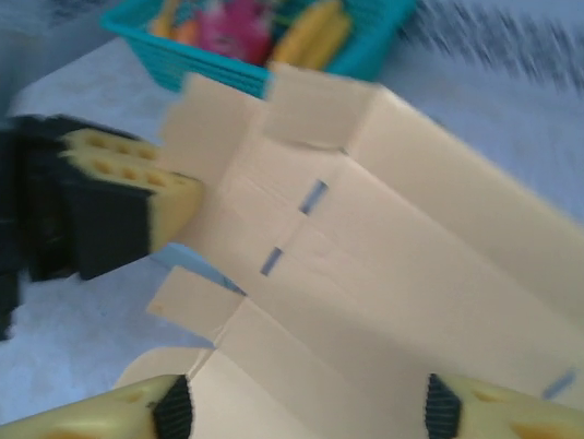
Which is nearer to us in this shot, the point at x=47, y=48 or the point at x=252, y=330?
point at x=252, y=330

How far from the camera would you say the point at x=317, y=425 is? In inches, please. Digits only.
9.3

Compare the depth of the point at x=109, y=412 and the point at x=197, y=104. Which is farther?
point at x=197, y=104

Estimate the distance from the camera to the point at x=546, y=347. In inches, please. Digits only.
7.2

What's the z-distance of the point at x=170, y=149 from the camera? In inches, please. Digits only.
8.2

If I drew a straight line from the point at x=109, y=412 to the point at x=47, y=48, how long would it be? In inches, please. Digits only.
32.5

